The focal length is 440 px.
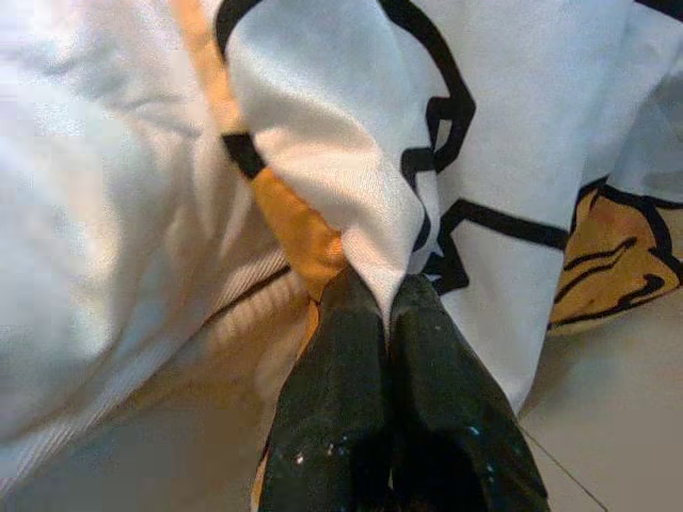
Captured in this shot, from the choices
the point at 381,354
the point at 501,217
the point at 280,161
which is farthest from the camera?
the point at 501,217

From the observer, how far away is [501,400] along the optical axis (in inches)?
2.55

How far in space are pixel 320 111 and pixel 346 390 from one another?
51mm

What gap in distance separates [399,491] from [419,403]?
1.7cm

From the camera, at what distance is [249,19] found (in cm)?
7.8

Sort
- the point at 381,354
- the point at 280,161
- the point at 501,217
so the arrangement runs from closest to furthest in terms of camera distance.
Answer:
the point at 381,354
the point at 280,161
the point at 501,217

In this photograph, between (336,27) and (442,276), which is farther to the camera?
(442,276)

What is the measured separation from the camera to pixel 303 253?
97mm

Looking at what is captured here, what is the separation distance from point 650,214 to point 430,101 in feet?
0.40

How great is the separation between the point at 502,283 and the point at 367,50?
0.221ft

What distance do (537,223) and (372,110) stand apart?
0.173 feet

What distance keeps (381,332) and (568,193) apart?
7.1 centimetres

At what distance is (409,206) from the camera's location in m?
0.09

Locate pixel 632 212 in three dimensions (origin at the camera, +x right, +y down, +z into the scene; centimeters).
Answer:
(11.2, -1.7, 16.9)

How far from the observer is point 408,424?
62 millimetres

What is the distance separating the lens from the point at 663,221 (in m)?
0.17

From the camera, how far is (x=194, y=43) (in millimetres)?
88

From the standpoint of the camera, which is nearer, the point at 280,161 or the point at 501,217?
the point at 280,161

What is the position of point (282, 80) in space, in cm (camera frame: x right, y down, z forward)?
(-1.2, -3.2, 7.9)

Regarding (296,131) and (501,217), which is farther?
(501,217)

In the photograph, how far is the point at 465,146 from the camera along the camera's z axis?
0.11m

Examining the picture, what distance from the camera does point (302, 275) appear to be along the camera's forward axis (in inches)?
4.12

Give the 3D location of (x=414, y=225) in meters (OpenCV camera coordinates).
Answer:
(0.014, -0.006, 0.086)
